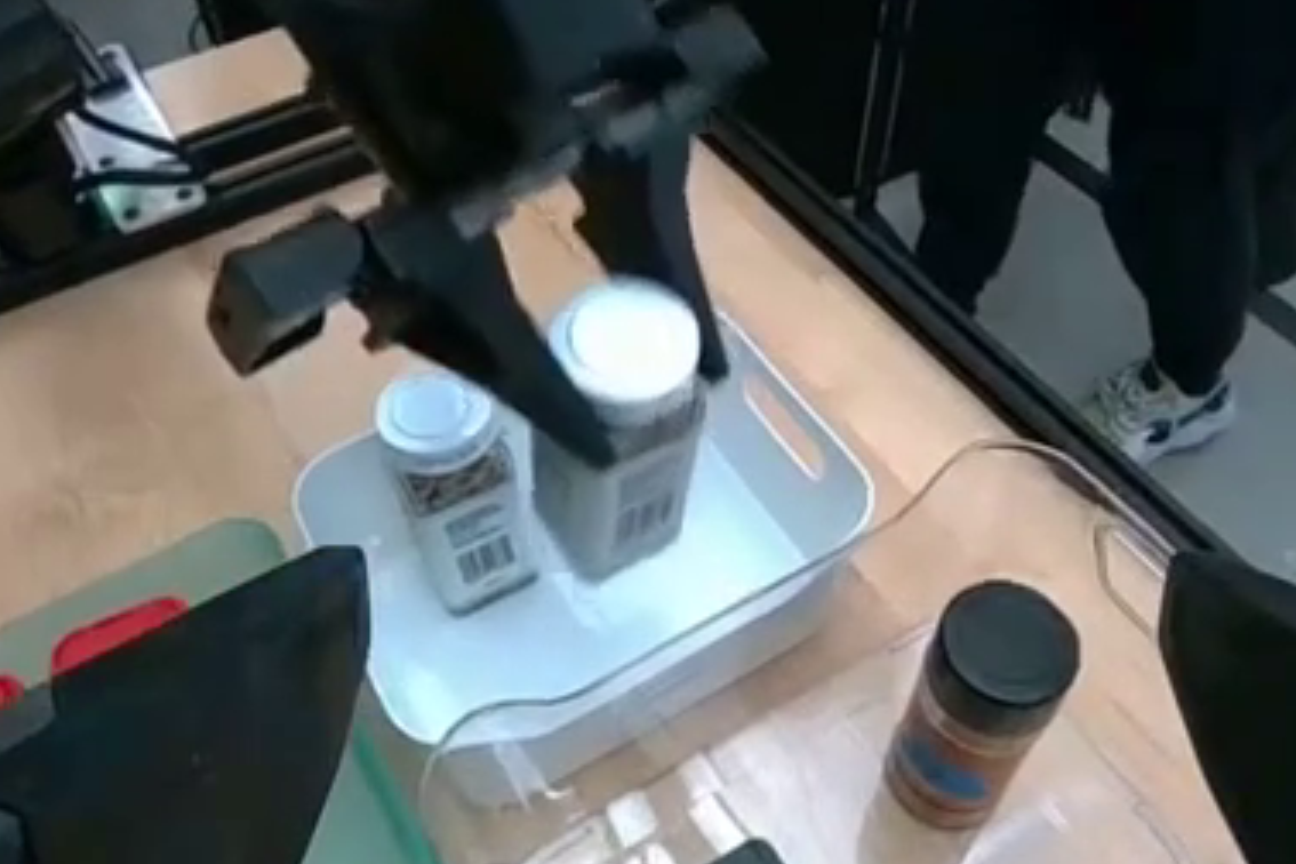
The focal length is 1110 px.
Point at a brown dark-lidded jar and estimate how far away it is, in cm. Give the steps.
Location: (1002, 663)
Opposite edges: (919, 677), (1036, 735)
Size in pixels = √((1036 - 919)² + (735 - 677)²) = 131 px
True size ≈ 4.0 cm
Distance from the camera = focal length · true size / size in pixels = 1110 · 4.0 / 131 = 33.9 cm
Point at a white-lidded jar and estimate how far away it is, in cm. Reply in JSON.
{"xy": [622, 330], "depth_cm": 32.5}
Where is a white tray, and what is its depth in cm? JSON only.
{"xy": [560, 639], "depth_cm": 47.0}
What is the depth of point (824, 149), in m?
1.828
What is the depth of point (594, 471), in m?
0.336
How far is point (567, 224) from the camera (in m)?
0.647
